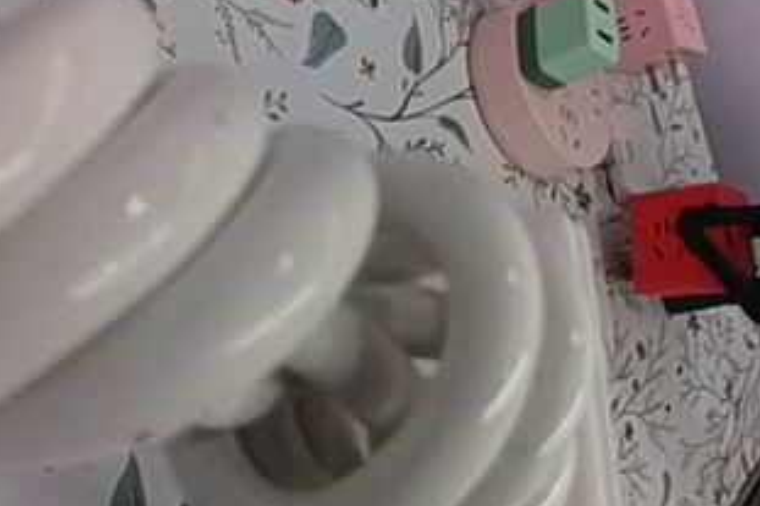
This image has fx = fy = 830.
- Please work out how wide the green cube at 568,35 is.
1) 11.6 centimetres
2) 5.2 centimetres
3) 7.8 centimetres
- 2) 5.2 centimetres
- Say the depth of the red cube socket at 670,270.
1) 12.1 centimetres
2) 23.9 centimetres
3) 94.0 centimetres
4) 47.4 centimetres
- 4) 47.4 centimetres
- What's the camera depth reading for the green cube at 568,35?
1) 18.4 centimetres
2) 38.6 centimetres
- 2) 38.6 centimetres
